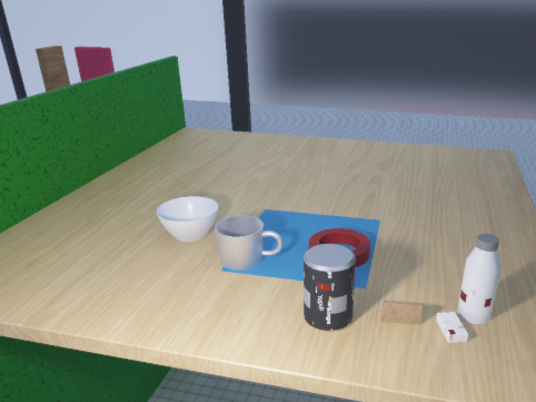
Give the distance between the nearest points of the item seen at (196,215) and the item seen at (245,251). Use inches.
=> 1.9 inches
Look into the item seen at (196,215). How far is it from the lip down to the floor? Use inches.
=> 2.2 inches
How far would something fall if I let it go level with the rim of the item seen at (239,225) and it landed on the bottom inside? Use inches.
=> 2.6 inches
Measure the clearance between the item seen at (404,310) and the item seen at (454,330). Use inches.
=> 1.0 inches
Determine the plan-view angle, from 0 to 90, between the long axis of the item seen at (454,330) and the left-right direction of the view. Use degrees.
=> 88 degrees
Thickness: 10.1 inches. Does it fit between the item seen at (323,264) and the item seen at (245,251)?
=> no
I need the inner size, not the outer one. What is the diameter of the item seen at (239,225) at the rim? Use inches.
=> 3.2 inches
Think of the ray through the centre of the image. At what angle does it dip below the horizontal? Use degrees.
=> 24 degrees
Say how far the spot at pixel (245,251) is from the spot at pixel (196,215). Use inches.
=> 8.6 inches
